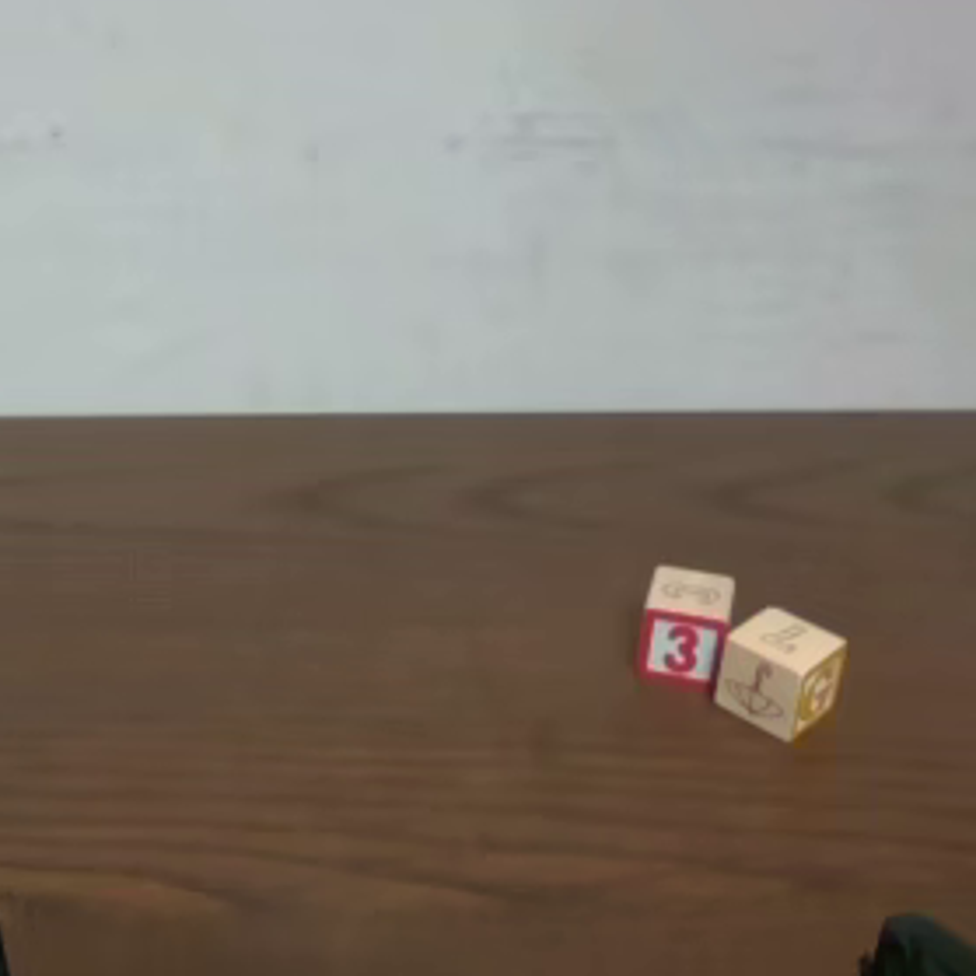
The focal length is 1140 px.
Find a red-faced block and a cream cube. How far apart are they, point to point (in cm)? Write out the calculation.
Red-faced block: at (690, 596), depth ≈ 40.4 cm
Cream cube: at (785, 655), depth ≈ 37.4 cm
Offset in the image plane ≈ 3.1 cm
Depth offset = 40.4 - 37.4 = 3.0 cm
Total distance = √(offset in the image plane² + depth offset²) = √(3.1² + 3.0²) = 4.3 cm
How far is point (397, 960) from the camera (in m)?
0.305
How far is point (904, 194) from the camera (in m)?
0.569
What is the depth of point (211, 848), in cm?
34.2
